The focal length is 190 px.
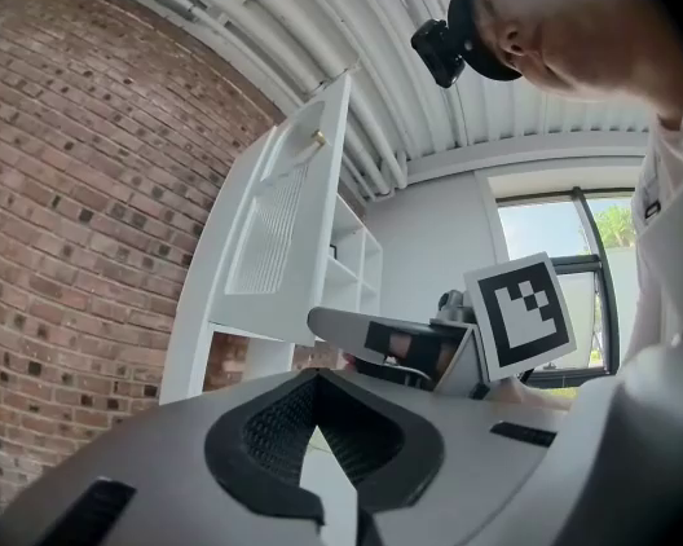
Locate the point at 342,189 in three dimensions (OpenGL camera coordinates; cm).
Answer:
(1.6, 70.3, -157.3)

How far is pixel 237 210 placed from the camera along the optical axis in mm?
438

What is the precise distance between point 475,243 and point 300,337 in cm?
157.7

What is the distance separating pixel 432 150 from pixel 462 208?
25.67 inches

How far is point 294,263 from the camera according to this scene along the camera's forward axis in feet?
0.789

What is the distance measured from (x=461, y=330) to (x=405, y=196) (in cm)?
189.1

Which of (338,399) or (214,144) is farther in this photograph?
(214,144)

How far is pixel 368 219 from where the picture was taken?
188.5 centimetres

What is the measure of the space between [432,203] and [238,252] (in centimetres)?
168.8

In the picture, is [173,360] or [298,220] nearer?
[298,220]

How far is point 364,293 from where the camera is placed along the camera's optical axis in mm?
1215

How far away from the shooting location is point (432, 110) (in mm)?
1241

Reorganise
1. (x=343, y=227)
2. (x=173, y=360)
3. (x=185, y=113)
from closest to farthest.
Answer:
(x=173, y=360) → (x=185, y=113) → (x=343, y=227)

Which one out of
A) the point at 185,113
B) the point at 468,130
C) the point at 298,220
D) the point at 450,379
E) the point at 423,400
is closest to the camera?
the point at 423,400

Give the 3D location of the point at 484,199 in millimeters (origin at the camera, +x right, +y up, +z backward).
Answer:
(1172, 582, -1383)

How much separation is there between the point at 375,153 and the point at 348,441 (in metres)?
1.986

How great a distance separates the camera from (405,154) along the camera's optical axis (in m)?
1.691

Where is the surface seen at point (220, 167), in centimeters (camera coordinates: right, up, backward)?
(-50.9, 46.1, -68.1)

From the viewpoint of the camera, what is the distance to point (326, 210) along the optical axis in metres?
0.247

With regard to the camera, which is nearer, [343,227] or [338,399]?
[338,399]

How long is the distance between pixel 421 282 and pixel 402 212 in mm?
671

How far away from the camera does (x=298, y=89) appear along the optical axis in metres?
0.891

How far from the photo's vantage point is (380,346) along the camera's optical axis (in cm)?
13.5
